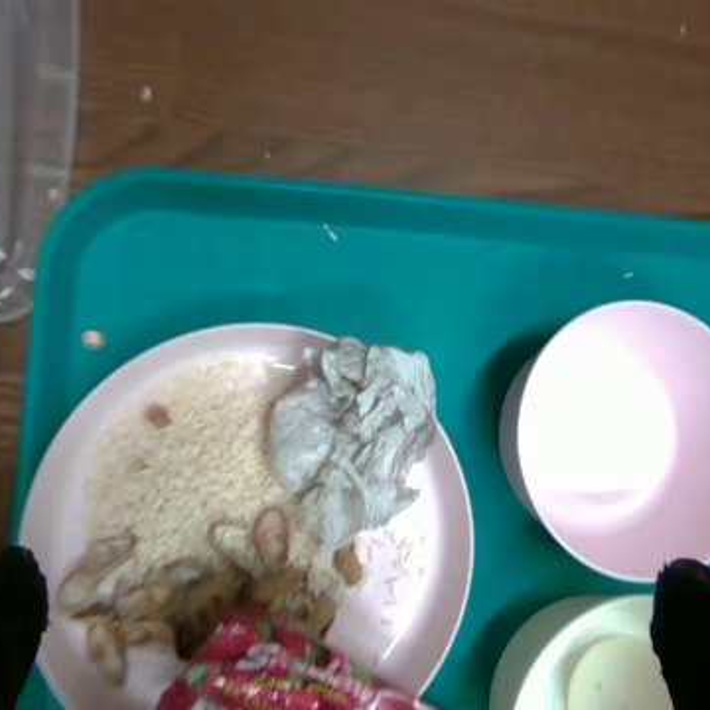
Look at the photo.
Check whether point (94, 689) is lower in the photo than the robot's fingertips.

Yes.

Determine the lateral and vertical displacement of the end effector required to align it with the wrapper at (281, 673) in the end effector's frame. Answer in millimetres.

Left by 25 millimetres / down by 137 millimetres.

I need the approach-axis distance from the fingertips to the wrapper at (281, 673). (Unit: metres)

Around 0.090 metres.

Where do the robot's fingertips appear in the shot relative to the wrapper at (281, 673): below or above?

Above.

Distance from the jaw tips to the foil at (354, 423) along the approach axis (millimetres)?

Around 136 millimetres.

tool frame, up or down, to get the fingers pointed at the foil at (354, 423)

Down.

